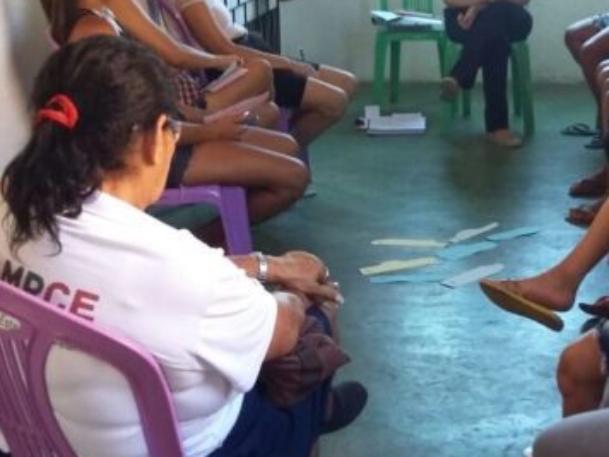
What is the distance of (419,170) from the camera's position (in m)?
4.98

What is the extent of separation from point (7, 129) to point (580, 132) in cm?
280

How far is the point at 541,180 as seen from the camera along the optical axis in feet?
15.6

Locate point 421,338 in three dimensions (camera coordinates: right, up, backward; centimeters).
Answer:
(33, -31, -338)

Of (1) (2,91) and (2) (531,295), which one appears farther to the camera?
(1) (2,91)

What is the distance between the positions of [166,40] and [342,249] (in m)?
0.91

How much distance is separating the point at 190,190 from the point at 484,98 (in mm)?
2371

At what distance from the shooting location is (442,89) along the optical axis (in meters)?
5.74

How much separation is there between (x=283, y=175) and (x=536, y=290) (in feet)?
4.00

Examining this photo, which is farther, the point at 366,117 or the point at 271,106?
the point at 366,117

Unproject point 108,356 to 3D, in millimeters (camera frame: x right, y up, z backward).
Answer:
(-253, -167, -1598)

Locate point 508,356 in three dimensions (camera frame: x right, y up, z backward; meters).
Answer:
(0.56, -0.35, -3.23)

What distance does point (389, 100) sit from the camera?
20.5 ft

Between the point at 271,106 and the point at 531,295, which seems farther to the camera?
the point at 271,106

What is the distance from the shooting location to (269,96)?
4338 mm

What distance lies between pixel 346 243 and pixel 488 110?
156cm

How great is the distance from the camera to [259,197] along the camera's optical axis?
3.82m

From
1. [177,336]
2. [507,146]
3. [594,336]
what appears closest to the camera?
[177,336]

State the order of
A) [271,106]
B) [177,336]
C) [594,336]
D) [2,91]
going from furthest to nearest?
[271,106] → [2,91] → [594,336] → [177,336]

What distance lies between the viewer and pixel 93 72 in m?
1.67

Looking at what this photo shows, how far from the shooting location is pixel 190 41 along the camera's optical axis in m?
4.52

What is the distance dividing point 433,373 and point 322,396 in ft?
3.86

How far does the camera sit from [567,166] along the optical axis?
4.93m
